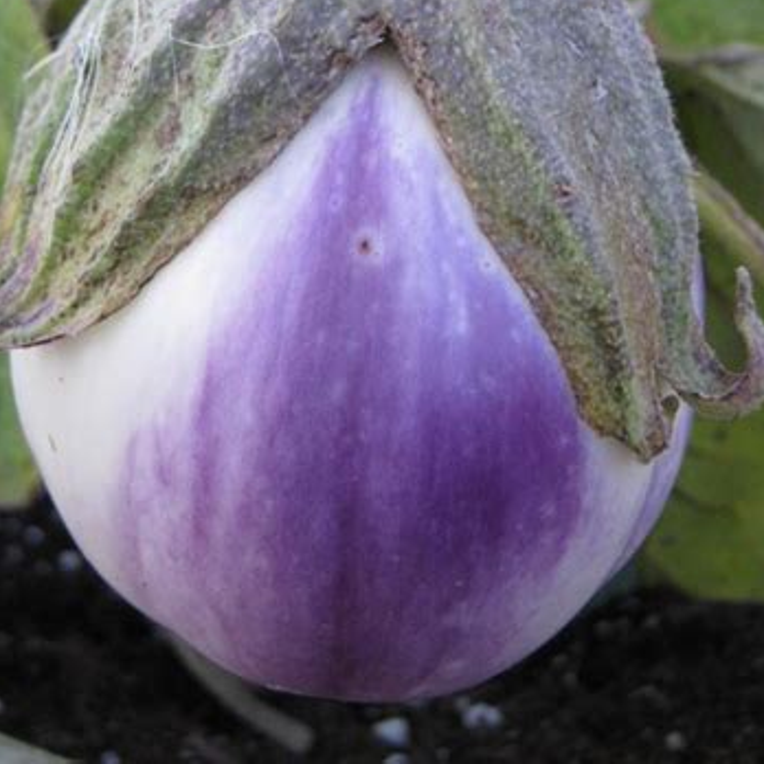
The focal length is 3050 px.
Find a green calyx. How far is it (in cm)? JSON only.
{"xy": [275, 62], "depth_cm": 33.4}
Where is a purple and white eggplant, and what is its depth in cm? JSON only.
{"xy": [336, 427], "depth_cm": 32.9}
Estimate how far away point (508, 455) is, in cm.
33.2
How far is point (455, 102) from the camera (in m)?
0.33
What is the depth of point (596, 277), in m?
0.33
